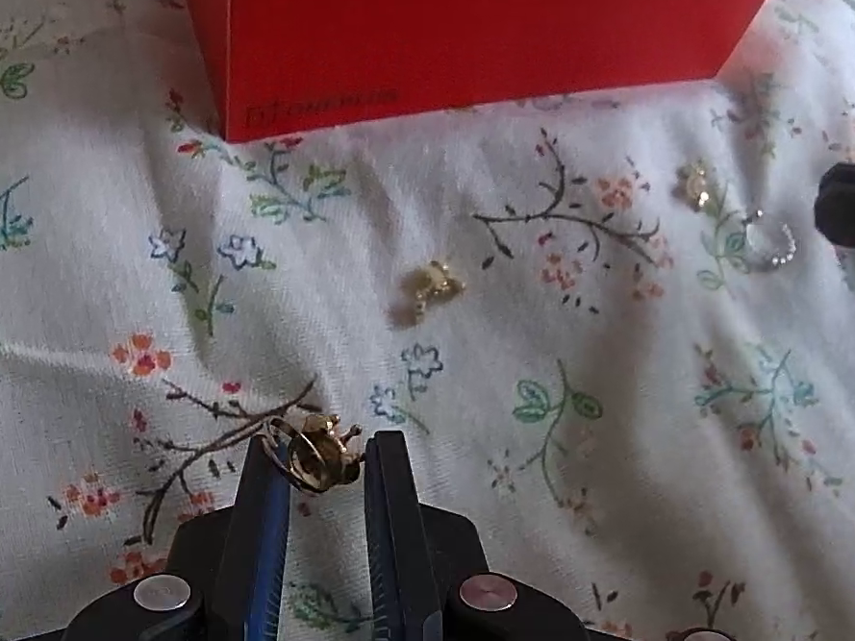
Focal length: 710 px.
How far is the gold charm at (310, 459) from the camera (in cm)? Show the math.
True size ~ 1.4 cm
Edges: (310, 414), (310, 492)
Size in pixels = 492 - 414 = 78 px
Depth = focal length * true size / size in pixels = 710 * 1.4 / 78 = 12.7 cm
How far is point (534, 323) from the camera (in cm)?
16.4
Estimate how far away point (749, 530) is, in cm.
13.8
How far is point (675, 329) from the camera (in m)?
0.167
